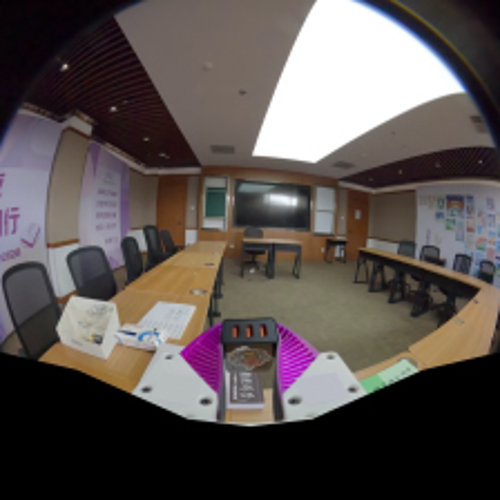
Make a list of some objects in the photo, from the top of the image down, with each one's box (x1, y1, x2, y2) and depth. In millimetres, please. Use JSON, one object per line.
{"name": "purple wall poster", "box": [78, 143, 129, 268], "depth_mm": 3019}
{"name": "wooden door", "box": [156, 176, 188, 246], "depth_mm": 5359}
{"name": "black television screen", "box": [232, 179, 310, 230], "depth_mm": 5572}
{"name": "wooden door", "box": [346, 190, 371, 259], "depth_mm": 6044}
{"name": "black mesh chair", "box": [143, 225, 172, 270], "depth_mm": 2203}
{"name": "black mesh chair", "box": [243, 225, 266, 270], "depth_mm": 4898}
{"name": "black mesh chair", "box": [158, 230, 185, 254], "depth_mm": 3048}
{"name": "black mesh chair", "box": [121, 237, 143, 286], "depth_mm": 1658}
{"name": "black mesh chair", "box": [388, 241, 417, 304], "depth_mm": 2865}
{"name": "black mesh chair", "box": [67, 246, 116, 301], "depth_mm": 1065}
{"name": "white paper sheet", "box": [138, 301, 196, 339], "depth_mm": 682}
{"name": "white and blue packet", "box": [114, 324, 167, 350], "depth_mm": 479}

